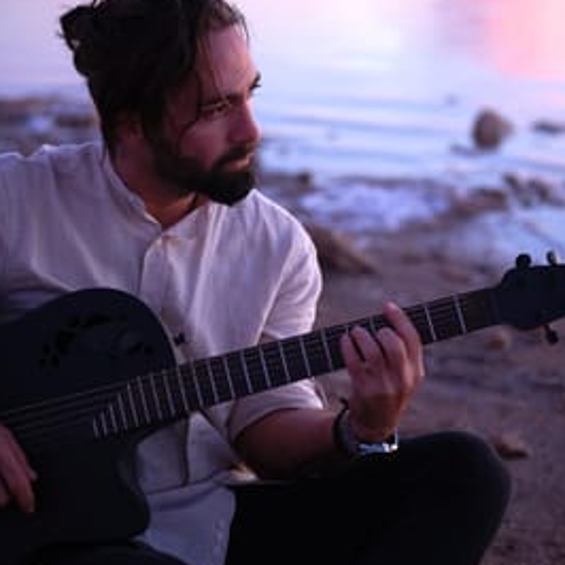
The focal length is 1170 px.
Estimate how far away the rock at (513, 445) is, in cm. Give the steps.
Endpoints: (493, 446), (528, 446)
Real size ≈ 13.6 cm
Size in pixels = 528 - 493 = 35 px
Distance from the camera = focal length * real size / size in pixels = 1170 * 13.6 / 35 = 454.6 cm
